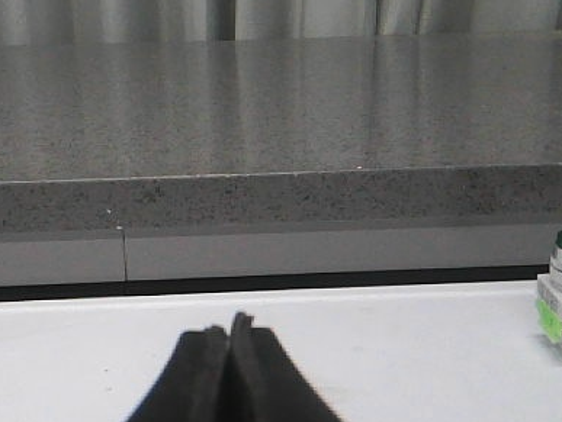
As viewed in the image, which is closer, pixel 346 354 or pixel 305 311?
pixel 346 354

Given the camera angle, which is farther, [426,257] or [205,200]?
[426,257]

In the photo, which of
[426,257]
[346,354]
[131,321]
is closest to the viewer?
[346,354]

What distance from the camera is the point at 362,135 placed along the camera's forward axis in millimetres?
593

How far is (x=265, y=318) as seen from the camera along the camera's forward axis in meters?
0.511

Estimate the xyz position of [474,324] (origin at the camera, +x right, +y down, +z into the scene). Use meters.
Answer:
(0.132, 0.078, 0.504)

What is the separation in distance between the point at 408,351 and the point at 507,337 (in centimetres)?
7.0

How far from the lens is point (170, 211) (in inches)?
20.14

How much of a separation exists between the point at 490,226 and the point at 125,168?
27.5 centimetres

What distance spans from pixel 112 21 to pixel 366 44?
1.221ft

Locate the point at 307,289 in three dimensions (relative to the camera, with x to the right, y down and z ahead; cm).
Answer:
(2.0, 6.0, 55.1)

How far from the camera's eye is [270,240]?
1.764 ft

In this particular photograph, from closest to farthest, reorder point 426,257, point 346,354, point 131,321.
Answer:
point 346,354 → point 131,321 → point 426,257

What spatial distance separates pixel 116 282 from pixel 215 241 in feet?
0.278

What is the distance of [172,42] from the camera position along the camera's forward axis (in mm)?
1054

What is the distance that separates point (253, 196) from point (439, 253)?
0.504 ft

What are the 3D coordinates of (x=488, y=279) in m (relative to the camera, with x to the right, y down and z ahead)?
(0.160, 0.053, 0.569)

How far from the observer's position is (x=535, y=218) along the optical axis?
0.548m

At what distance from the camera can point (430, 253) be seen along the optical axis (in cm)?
55.7

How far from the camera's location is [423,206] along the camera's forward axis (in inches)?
20.81

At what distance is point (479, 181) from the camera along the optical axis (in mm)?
523

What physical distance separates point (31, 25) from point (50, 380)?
741 mm

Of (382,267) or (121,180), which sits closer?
(121,180)
